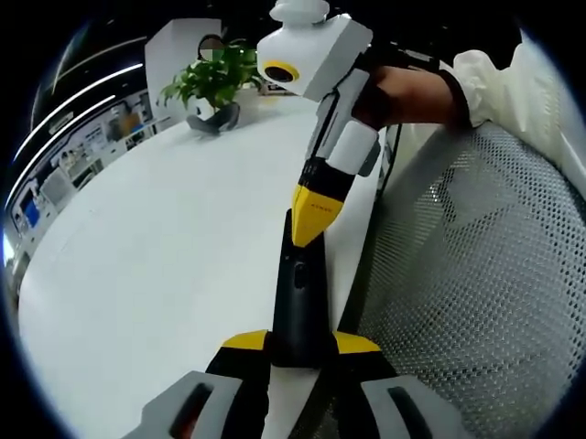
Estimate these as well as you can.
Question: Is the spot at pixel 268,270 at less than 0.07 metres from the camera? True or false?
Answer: False.

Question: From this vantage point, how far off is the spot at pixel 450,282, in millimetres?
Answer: 99

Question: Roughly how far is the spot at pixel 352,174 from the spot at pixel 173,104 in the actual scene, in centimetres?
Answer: 304.2

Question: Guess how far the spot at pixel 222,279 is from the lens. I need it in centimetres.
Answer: 16.2

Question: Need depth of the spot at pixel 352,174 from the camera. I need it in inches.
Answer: 4.4

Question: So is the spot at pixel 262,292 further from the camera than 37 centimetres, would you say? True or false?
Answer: False.

